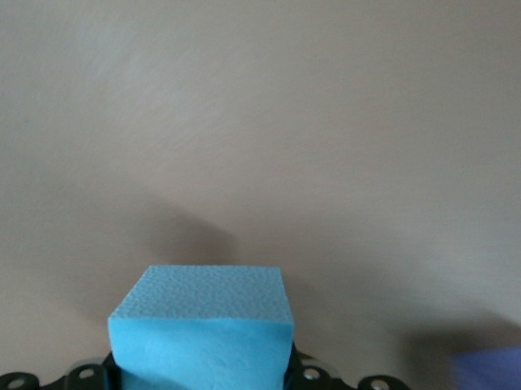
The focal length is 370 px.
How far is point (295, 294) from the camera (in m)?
0.213
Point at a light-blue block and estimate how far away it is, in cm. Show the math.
Pixel: (201, 334)
Endpoints: (113, 353), (289, 353)
Span in pixels = 289 − 113 = 176 px
Physical span ≈ 5.8 cm
Depth = focal length × physical span ÷ span in pixels = 370 × 5.8 ÷ 176 = 12.2 cm
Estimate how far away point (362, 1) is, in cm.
19.3
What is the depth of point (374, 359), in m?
0.218
